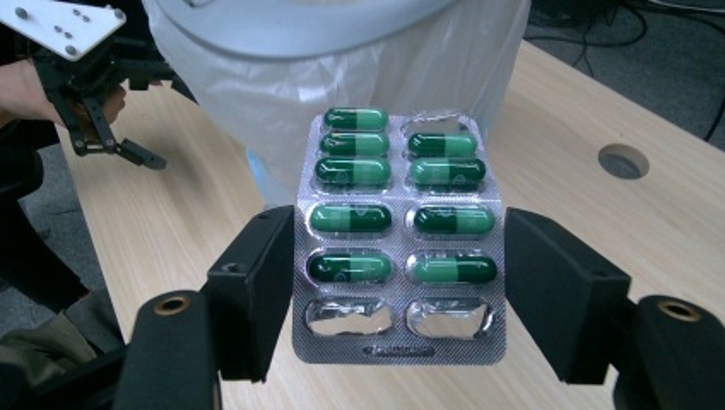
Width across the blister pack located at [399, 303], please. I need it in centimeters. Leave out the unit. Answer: 4.8
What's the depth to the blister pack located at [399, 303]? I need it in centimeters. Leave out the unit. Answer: 8.3
